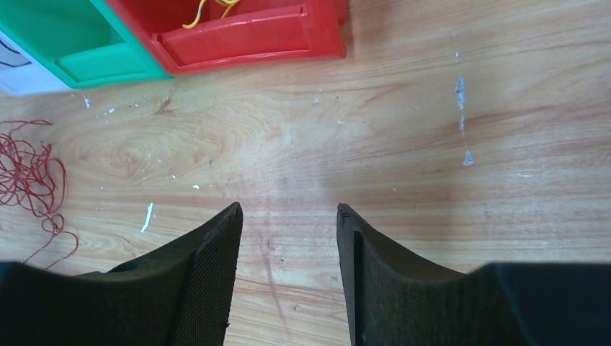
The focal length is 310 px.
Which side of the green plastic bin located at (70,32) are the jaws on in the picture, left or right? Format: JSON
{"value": "right"}
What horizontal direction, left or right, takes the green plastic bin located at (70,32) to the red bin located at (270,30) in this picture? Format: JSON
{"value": "right"}
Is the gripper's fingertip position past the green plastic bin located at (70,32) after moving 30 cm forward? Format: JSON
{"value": true}
